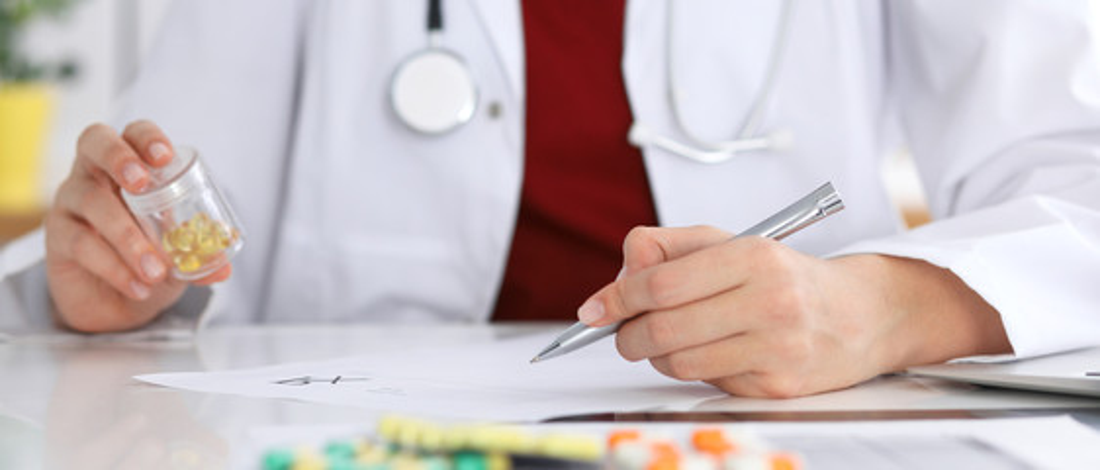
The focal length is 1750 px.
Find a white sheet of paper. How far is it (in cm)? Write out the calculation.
Position in the image: (460, 382)
Opposite edges: (137, 376), (719, 394)
Span in pixels = √((719 - 137)² + (394 - 376)²) = 582 px
Actual span ≈ 22.4 cm
Depth = focal length · actual span / span in pixels = 1750 · 22.4 / 582 = 67.4 cm
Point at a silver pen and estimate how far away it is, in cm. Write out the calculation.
Position in the image: (762, 230)
Opposite edges: (535, 359), (836, 194)
Span in pixels = √((836 - 535)² + (359 - 194)²) = 343 px
Actual span ≈ 12.7 cm
Depth = focal length · actual span / span in pixels = 1750 · 12.7 / 343 = 64.8 cm
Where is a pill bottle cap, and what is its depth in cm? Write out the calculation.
Position in the image: (169, 183)
Opposite edges: (132, 208), (198, 163)
Span in pixels = √((198 - 132)² + (208 - 163)²) = 80 px
Actual span ≈ 3.5 cm
Depth = focal length · actual span / span in pixels = 1750 · 3.5 / 80 = 76.6 cm
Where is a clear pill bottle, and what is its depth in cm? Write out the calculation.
Position in the image: (186, 216)
Opposite edges: (159, 169), (216, 269)
Span in pixels = √((216 - 159)² + (269 - 169)²) = 115 px
Actual span ≈ 5.1 cm
Depth = focal length · actual span / span in pixels = 1750 · 5.1 / 115 = 77.6 cm
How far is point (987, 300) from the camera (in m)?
0.695
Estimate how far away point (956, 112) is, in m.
0.938
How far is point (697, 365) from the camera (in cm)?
63.7
